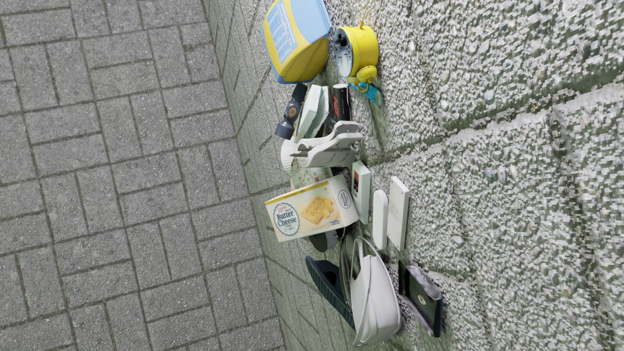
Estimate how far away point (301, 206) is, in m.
0.96
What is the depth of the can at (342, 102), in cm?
90.9
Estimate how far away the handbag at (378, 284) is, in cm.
96.4
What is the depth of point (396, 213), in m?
0.79
